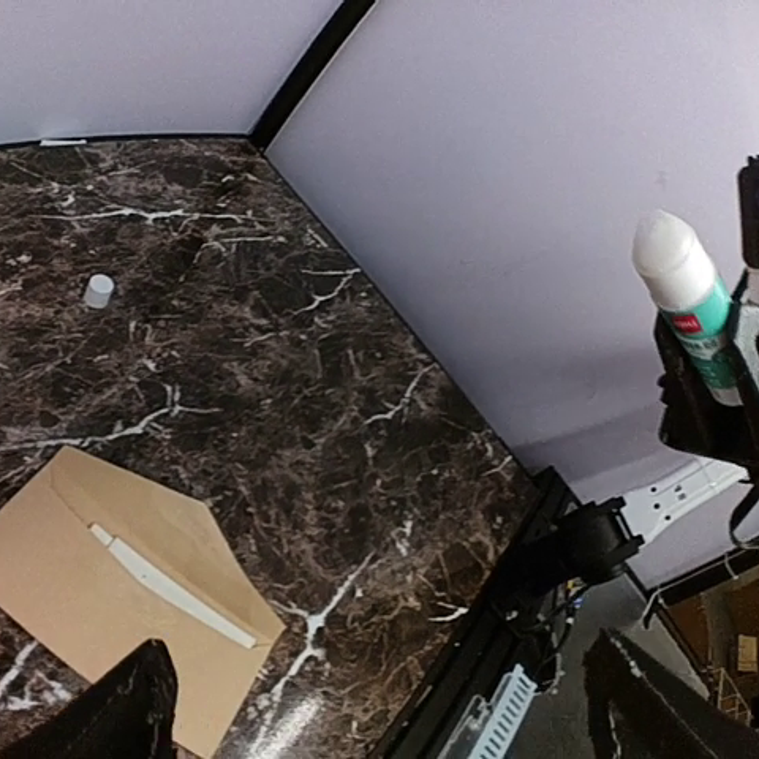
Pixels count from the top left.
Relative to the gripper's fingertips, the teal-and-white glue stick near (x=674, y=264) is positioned eighty-two millimetres to the right, sixty-three millimetres up and seventy-three millimetres forward.
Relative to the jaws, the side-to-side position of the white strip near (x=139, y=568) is one hundred sixty-seven millimetres to the left.
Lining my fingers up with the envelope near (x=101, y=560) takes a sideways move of one hundred ninety-two millimetres to the left.
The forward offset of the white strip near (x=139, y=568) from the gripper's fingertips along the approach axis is one hundred ninety-nine millimetres.
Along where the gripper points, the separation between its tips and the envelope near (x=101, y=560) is one hundred ninety-two millimetres.
